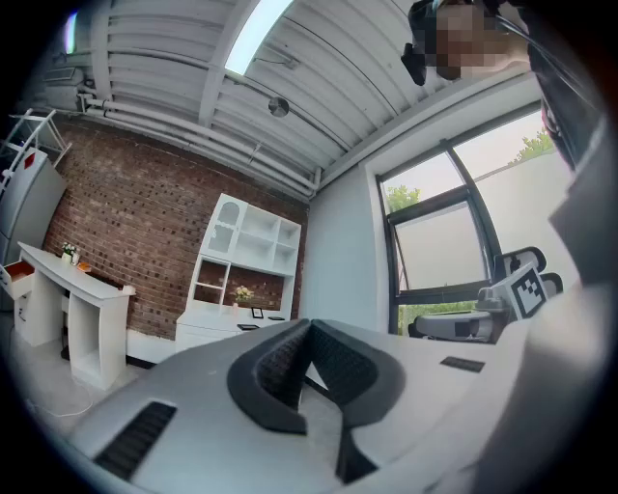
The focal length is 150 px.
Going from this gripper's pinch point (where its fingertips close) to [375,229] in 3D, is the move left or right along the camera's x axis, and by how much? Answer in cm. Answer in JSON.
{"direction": "right", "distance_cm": 62.7}

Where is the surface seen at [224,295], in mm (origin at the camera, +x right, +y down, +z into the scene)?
(-874, 533, 1374)

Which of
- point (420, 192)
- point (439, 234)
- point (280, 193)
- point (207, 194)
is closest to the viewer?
point (439, 234)

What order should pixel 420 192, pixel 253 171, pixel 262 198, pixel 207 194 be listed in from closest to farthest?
pixel 420 192
pixel 207 194
pixel 253 171
pixel 262 198

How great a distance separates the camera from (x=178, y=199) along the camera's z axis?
1256 mm

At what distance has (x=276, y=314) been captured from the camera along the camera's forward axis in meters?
1.566

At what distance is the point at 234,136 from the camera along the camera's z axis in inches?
61.79

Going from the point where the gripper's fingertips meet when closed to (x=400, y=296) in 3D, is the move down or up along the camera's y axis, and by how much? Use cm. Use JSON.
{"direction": "down", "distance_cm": 40.8}

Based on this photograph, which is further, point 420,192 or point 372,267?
point 420,192

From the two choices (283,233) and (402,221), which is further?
(283,233)

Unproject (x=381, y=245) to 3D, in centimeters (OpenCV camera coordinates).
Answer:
(71.4, 0.1, 130.9)

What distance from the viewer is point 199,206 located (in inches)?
55.05

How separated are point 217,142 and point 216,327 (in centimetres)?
196.5

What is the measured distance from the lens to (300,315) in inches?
69.54

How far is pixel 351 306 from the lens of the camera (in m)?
1.234

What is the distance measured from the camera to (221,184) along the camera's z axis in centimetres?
160.4

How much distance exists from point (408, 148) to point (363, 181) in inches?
28.19

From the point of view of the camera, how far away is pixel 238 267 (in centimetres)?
153.7

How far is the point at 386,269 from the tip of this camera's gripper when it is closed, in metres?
1.385

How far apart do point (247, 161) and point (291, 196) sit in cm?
85.2

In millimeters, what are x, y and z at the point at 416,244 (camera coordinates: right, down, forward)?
(1082, -8, 1249)

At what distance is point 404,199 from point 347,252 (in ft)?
2.990

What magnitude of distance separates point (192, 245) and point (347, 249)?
1.620 meters

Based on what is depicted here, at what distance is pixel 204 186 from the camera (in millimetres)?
1462

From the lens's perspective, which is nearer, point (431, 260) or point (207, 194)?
point (431, 260)

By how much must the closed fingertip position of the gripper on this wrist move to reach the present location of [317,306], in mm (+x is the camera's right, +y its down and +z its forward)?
(103, 645, 1478)

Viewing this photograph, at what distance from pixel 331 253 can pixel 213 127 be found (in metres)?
2.262
